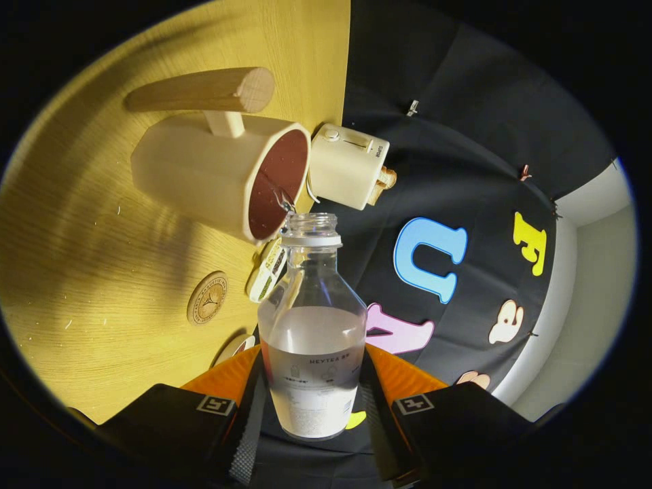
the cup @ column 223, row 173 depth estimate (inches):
3.2
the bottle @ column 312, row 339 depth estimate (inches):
3.6
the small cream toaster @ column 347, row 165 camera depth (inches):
16.3
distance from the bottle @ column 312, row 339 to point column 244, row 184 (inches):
3.2
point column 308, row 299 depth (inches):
4.0
